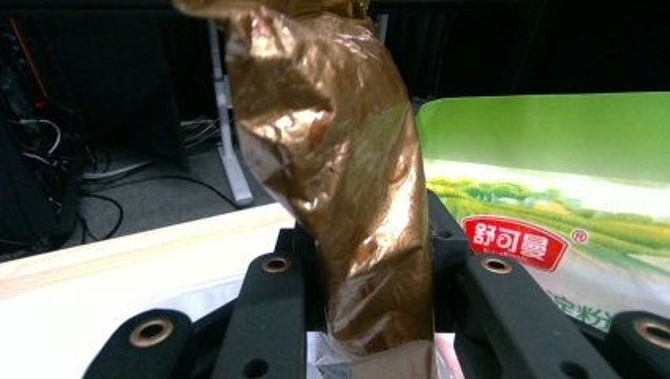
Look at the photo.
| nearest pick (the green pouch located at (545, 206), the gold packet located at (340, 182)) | gold packet |
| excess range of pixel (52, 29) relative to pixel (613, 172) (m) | 1.10 |
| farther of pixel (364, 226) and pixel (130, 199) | pixel (130, 199) |
